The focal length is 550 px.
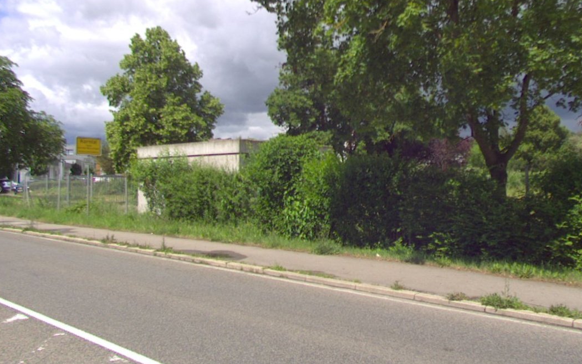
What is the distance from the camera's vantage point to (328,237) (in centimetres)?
1374

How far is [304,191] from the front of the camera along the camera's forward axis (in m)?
14.1

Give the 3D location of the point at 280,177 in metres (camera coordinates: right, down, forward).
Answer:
(-0.26, -0.13, 14.45)

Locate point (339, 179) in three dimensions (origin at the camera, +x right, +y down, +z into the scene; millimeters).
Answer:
(1179, -59, 13331)

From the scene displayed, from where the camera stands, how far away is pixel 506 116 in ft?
35.5

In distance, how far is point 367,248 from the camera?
41.2ft

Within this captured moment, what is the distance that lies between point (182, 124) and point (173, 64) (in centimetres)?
473

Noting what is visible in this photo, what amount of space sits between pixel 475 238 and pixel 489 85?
285 centimetres

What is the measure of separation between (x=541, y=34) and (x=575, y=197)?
2.84m

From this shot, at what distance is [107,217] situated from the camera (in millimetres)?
19294

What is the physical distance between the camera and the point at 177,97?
129 ft

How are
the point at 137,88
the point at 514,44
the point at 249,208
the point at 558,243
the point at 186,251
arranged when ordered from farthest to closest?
1. the point at 137,88
2. the point at 249,208
3. the point at 186,251
4. the point at 558,243
5. the point at 514,44

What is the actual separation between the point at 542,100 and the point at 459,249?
319 centimetres

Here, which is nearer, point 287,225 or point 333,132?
point 287,225

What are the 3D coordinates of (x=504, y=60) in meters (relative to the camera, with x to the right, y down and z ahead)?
(3.30, -1.82, 8.36)

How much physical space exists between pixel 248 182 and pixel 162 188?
393 cm

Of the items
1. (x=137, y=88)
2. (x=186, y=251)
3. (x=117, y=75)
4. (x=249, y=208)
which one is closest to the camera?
(x=186, y=251)

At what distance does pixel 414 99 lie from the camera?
14.2 metres

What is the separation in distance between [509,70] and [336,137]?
2971 cm

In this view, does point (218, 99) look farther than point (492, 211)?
Yes

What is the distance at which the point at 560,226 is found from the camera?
9.65 m

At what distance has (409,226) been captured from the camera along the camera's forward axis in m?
11.7

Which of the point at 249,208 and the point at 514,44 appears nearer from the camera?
the point at 514,44
